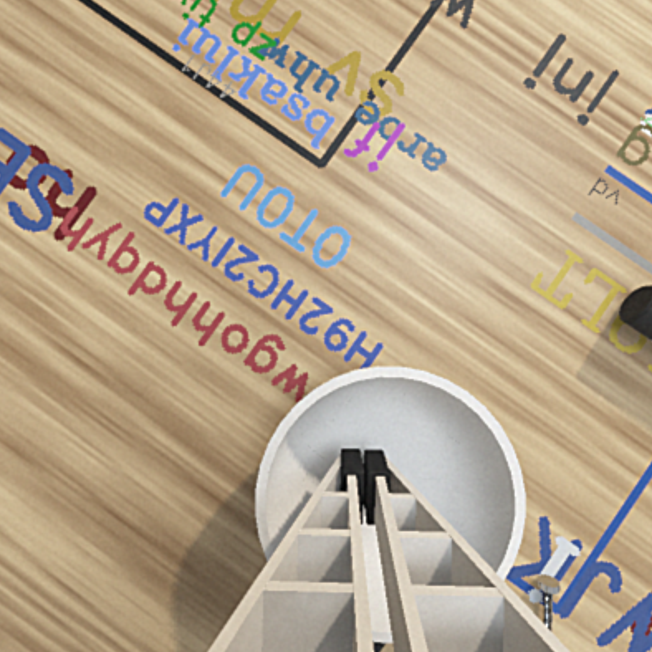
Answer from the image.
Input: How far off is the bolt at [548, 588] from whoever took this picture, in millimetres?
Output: 164 millimetres
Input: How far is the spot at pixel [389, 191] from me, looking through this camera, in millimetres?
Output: 161 millimetres
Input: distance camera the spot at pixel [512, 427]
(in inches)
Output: 6.5 inches
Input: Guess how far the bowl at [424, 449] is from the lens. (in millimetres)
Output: 164 millimetres
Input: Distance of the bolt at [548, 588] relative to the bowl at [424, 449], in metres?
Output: 0.063 metres
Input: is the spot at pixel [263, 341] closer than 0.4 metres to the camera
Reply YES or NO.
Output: YES
